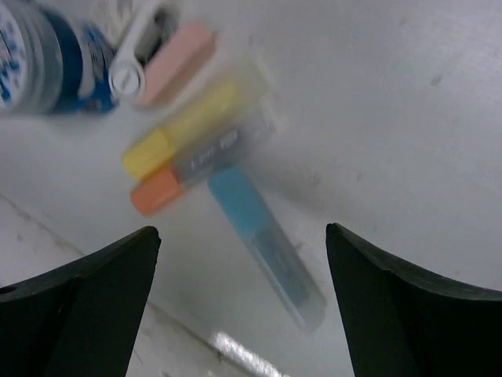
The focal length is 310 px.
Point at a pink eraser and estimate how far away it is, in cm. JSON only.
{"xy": [180, 62], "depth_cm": 17.7}
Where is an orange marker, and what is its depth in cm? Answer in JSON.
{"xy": [157, 192], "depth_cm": 20.9}
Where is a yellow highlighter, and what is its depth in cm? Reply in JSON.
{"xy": [184, 126], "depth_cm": 19.5}
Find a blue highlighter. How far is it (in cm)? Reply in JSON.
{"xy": [262, 247], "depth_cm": 19.3}
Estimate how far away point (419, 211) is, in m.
0.176
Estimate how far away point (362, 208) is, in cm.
18.5
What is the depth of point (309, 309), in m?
0.202
